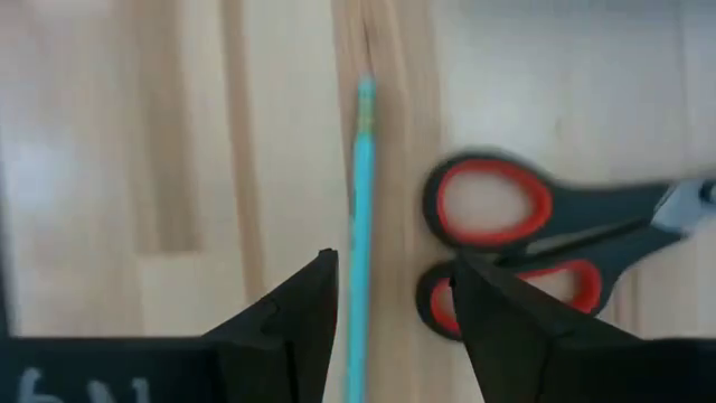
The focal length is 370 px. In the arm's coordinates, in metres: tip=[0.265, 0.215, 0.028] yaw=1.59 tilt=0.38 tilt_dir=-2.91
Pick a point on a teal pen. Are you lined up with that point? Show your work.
Teal pen: pixel (360, 224)
Where the gripper would land: (395, 253)
Offset right in the image ≈ -0.014 m
Offset up in the image ≈ 0.011 m
Image right, in the arm's axes = (cos(yaw), sin(yaw)) = (cos(1.59), sin(1.59)) = (-0.019, 1.000)
Image up, in the arm's axes = (-sin(yaw), cos(yaw)) = (-1.000, -0.019)
Move = offset right × image right + offset up × image up = -0.014 × (-0.019, 1.000) + 0.011 × (-1.000, -0.019) = (-0.011, -0.014) m
Goal = tip + move = (0.265, 0.215) + (-0.011, -0.014) = (0.254, 0.201) m
Distance to move = √((-0.011)² + (-0.014)²) = 0.018 m
Lined up (within 0.02 m)? 0.018 < 0.02, so yes
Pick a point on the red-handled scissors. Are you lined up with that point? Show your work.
Red-handled scissors: pixel (499, 228)
Where the gripper would land: (395, 253)
Offset right in the image ≈ 0.040 m
Offset up in the image ≈ 0.009 m
Image right, in the arm's axes = (cos(yaw), sin(yaw)) = (cos(1.59), sin(1.59)) = (-0.019, 1.000)
Image up, in the arm's axes = (-sin(yaw), cos(yaw)) = (-1.000, -0.019)
Move = offset right × image right + offset up × image up = 0.040 × (-0.019, 1.000) + 0.009 × (-1.000, -0.019) = (-0.010, 0.040) m
Goal = tip + move = (0.265, 0.215) + (-0.010, 0.040) = (0.255, 0.255) m
Distance to move = √((-0.010)² + 0.040²) = 0.041 m
Lined up (within 0.02 m)? 0.041 ≥ 0.02, so no
